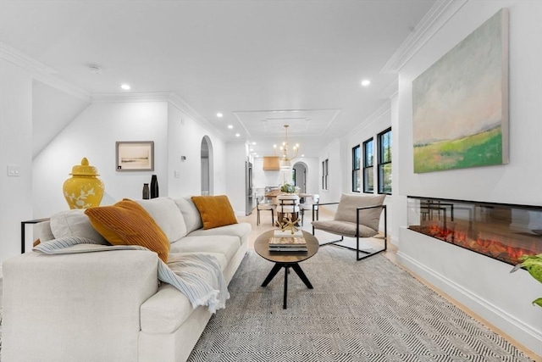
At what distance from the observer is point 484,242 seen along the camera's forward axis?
6.50ft

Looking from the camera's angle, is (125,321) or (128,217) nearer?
(125,321)

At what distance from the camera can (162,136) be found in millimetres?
4344

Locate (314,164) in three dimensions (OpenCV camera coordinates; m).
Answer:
(2.41, -0.93, 14.08)

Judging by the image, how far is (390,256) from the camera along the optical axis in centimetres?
354

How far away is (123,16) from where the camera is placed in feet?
7.61

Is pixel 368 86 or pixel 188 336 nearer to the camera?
pixel 188 336

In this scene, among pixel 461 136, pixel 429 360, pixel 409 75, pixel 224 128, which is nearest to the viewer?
pixel 429 360

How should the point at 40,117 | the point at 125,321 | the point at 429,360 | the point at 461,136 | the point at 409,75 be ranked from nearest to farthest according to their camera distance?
the point at 125,321 → the point at 429,360 → the point at 461,136 → the point at 409,75 → the point at 40,117

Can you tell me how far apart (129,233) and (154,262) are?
1.27ft

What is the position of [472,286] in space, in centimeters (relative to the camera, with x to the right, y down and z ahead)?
(161, 84, 204)

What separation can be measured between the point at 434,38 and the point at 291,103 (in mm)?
2620

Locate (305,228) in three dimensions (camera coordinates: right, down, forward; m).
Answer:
(0.80, 1.11, 5.97)

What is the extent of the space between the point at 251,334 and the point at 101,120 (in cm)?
434

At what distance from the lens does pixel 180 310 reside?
4.22 feet

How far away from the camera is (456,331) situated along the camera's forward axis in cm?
177

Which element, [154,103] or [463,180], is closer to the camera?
[463,180]

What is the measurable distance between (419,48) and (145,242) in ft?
10.5

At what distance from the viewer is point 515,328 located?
64.9 inches

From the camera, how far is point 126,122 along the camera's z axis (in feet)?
14.3

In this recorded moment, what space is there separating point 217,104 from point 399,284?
4.09 m

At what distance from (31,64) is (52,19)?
120 centimetres

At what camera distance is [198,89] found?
4.09 metres
